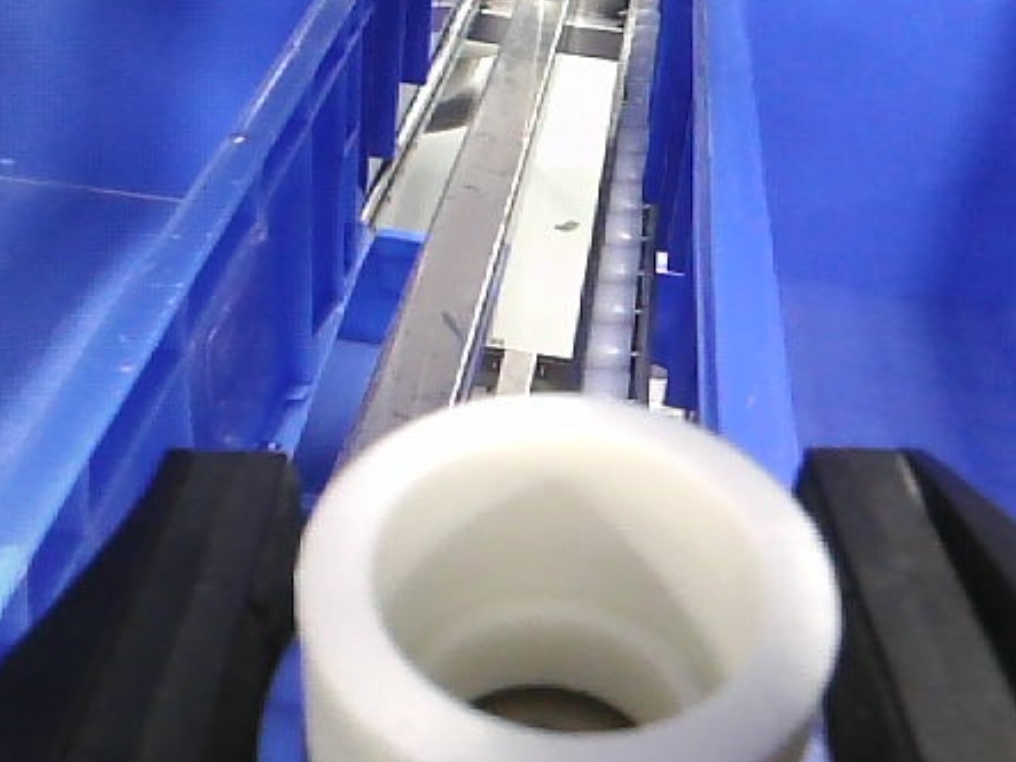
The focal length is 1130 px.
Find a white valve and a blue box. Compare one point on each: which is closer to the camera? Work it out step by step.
White valve: pixel (565, 593), depth ≈ 11.0 cm
Blue box: pixel (980, 308), depth ≈ 56.5 cm
Comparison: 11.0 < 56.5
Closer to the camera: white valve
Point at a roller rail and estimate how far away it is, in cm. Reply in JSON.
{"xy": [615, 232], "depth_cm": 63.8}
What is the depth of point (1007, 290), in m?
0.558
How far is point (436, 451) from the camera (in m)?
0.104
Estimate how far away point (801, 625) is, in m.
0.089
